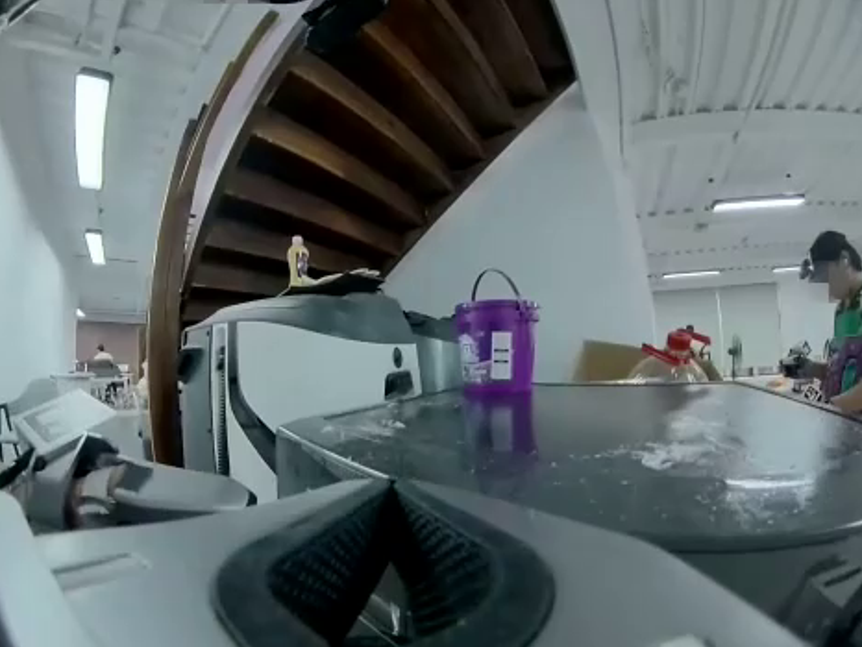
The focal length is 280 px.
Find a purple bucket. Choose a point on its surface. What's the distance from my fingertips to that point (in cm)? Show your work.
Where the fingertips would meet: at (378, 473), depth ≈ 10.7 cm
Purple bucket: at (494, 329), depth ≈ 47.7 cm
Forward = object depth - fingertip depth = 47.7 - 10.7 = 37.0 cm
Right of the fingertips ≈ 18.2 cm
Down from the fingertips ≈ -7.6 cm
Distance = √(forward² + right² + down²) = √(37.0² + 18.2² + (-7.6)²) = 41.9 cm
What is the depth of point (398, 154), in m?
1.26
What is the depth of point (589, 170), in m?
1.22
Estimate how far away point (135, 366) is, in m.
2.44
